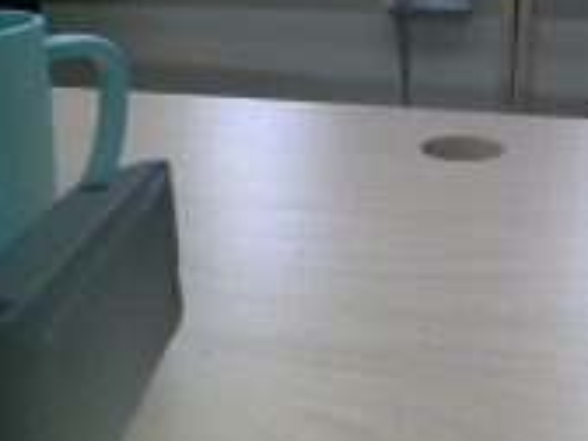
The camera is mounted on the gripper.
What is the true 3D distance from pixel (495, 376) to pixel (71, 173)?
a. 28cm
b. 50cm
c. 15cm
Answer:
a
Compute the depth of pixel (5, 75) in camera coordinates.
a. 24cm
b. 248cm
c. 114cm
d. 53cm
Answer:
a
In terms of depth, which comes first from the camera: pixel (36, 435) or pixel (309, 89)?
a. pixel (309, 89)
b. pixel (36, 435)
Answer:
b
